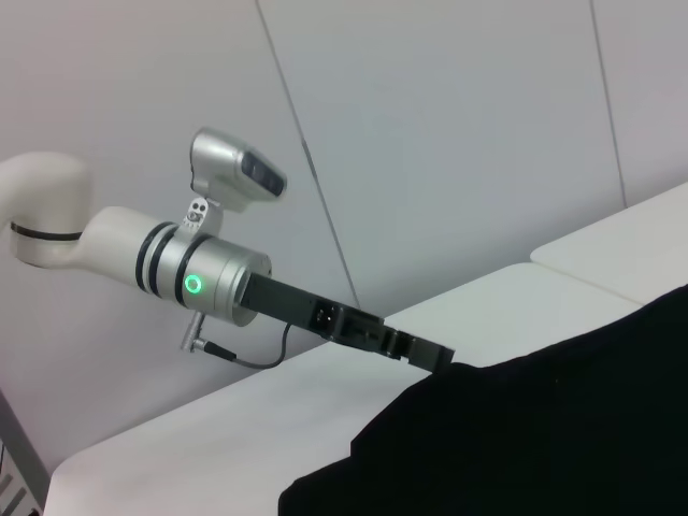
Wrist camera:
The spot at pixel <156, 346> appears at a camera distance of seven hundred eighty-one millimetres.
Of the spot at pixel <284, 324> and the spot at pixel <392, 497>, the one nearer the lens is the spot at pixel <392, 497>.
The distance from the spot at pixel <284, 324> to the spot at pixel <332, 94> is two hundred ninety millimetres.
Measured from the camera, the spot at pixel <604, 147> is eight hundred fifty-one millimetres away.
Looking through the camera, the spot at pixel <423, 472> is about four hundred eighty-five millimetres away.
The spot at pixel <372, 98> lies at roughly seven hundred sixty-four millimetres from the camera.
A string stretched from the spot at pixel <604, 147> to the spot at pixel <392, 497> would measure five hundred seventy-seven millimetres.
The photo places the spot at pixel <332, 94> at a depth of seven hundred fifty-two millimetres.
